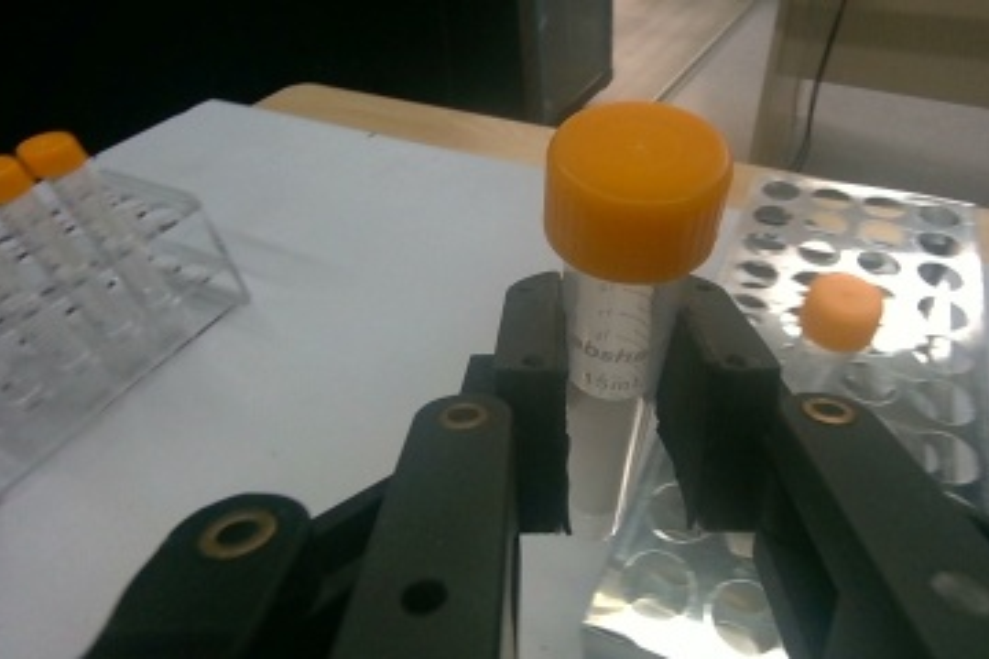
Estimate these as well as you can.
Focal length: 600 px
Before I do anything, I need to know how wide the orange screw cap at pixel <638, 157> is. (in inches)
0.7 inches.
